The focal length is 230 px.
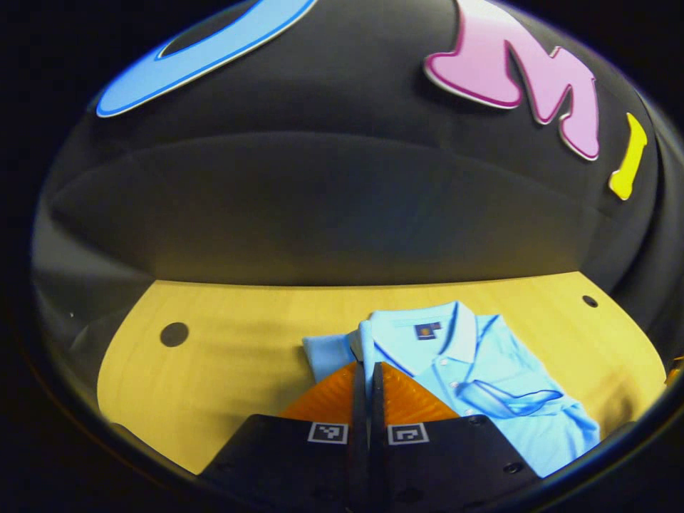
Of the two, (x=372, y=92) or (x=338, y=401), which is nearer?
(x=338, y=401)

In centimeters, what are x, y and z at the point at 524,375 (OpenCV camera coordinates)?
(21.3, 16.5, 17.0)

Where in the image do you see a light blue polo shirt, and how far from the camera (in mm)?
[486,370], 196 mm

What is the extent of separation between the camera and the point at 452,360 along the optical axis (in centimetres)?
23.3

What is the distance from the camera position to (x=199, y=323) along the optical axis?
265 mm

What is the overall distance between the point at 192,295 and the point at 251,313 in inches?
4.87

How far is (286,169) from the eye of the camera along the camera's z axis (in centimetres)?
19.5

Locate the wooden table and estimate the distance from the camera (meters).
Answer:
(229,363), 0.214 meters

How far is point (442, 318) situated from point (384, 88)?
333 millimetres

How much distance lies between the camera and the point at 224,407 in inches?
6.33

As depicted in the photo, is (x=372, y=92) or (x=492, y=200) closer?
(x=372, y=92)

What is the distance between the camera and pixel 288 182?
0.205 metres

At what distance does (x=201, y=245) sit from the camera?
25.8 cm

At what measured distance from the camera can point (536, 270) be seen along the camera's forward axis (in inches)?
13.47

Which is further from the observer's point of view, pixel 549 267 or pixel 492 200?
pixel 549 267

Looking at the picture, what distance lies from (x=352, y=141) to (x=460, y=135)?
0.105m

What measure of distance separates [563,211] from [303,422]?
419 mm

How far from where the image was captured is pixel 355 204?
0.227 meters

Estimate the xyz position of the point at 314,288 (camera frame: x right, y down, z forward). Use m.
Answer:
(-0.043, 0.055, 0.347)
